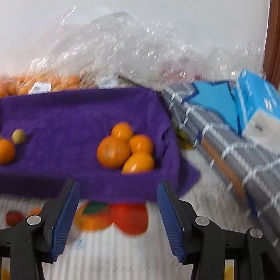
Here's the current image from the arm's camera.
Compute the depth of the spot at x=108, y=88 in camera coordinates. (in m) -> Around 0.348 m.
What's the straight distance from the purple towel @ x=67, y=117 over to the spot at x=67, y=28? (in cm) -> Approximately 24.6 cm.
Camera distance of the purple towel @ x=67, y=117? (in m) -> I'd estimate 0.326 m.
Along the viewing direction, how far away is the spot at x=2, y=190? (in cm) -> I'd say 19.2 cm.
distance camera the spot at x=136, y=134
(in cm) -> Roughly 29.5 cm from the viewpoint.
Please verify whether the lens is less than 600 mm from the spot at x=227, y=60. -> yes
